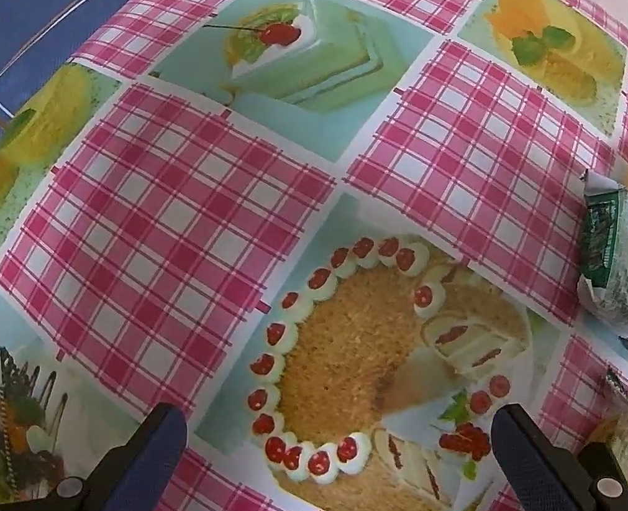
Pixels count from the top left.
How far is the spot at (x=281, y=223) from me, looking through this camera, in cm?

approx. 14.8 cm

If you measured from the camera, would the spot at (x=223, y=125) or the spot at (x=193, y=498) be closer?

the spot at (x=193, y=498)

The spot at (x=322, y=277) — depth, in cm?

approx. 14.2 cm

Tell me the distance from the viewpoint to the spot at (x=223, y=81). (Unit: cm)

approx. 16.8 cm

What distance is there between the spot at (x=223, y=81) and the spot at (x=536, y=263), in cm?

approx. 16.6 cm

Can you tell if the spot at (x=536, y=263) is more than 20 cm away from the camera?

no

